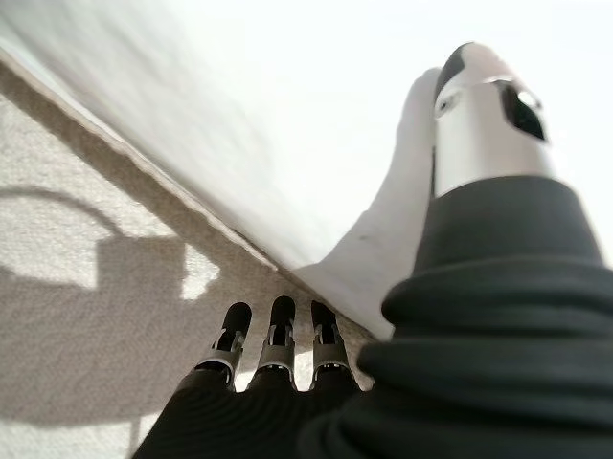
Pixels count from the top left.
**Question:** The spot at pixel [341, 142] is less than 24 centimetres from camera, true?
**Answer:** Yes

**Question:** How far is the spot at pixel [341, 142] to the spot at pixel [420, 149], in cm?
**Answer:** As the crow flies, the spot at pixel [341, 142] to the spot at pixel [420, 149] is 3.0 centimetres.

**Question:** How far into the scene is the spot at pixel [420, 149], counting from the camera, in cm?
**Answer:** From the viewpoint of this photo, the spot at pixel [420, 149] is 11.1 centimetres away.

